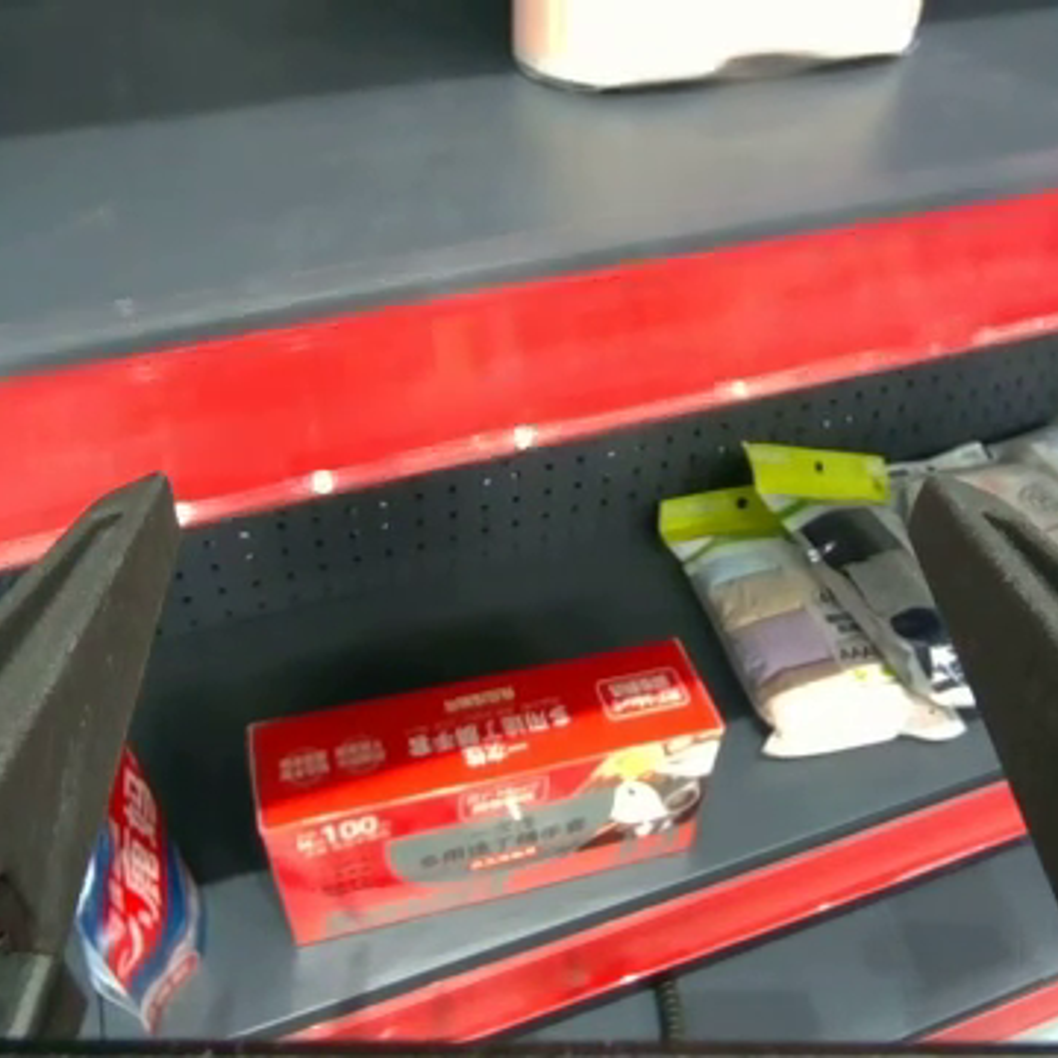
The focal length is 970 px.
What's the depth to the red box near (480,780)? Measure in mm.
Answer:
475 mm
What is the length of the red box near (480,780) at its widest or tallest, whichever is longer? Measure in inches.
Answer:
9.3 in
